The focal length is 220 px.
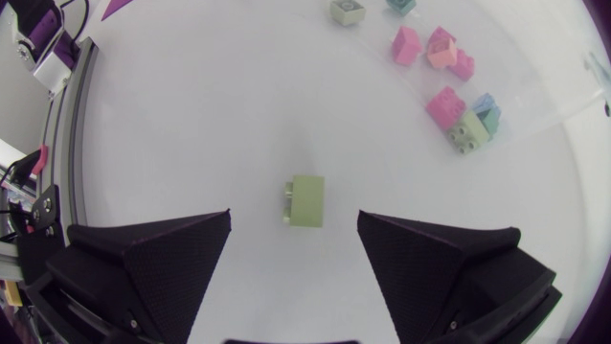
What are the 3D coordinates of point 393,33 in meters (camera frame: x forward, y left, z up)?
(0.218, -0.113, 0.173)

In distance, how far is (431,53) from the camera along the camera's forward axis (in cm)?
19.2

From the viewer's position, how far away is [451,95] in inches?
6.60

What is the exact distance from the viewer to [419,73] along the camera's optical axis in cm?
20.2

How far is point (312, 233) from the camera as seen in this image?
153mm

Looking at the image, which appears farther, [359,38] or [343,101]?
[359,38]

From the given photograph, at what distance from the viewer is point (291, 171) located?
164 millimetres

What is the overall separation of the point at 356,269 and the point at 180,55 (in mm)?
276

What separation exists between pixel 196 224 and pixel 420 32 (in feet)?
1.087

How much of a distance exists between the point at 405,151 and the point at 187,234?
0.172m

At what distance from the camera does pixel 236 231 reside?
0.491ft

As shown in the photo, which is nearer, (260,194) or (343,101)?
(260,194)

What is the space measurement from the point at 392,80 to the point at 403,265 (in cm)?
18.7

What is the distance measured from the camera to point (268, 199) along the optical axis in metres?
0.157

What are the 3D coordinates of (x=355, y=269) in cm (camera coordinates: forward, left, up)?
(14.7, -3.7, -7.2)

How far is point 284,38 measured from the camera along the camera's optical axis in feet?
0.663

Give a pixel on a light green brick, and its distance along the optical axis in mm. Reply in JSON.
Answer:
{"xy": [305, 199], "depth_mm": 129}

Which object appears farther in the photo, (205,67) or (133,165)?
(205,67)
